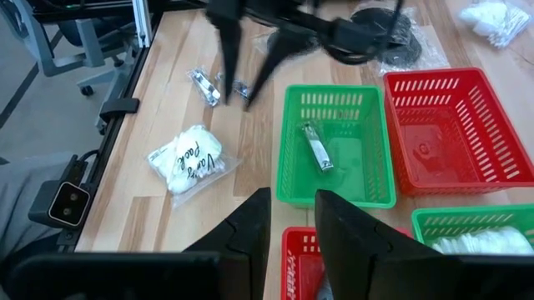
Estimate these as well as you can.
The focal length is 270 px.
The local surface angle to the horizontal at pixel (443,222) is 76 deg.
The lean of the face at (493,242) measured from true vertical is 71 deg.
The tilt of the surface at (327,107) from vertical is 13 deg.
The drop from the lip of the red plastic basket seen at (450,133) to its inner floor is 6cm.
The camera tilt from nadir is 31 deg.
